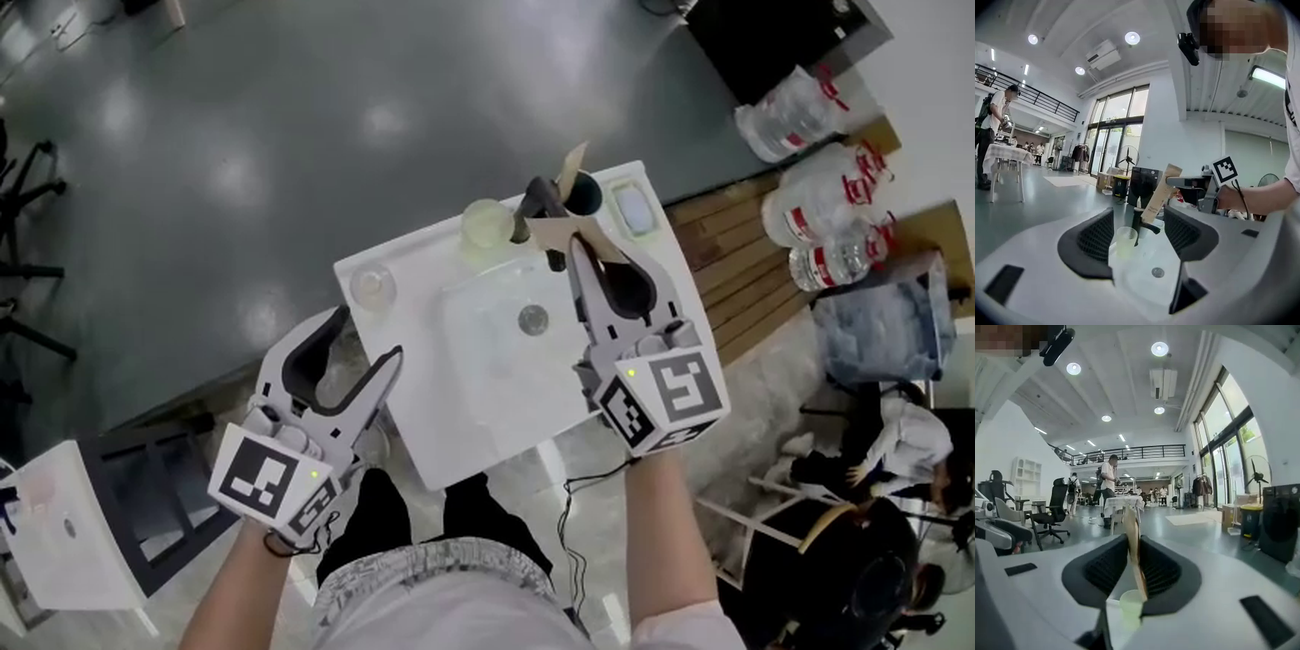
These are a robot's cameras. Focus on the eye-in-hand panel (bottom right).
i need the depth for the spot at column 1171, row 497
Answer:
About 6.43 m.
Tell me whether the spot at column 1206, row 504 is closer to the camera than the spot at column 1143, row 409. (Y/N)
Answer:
Y
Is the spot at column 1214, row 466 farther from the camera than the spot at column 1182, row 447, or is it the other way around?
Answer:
That's the spot at column 1182, row 447.
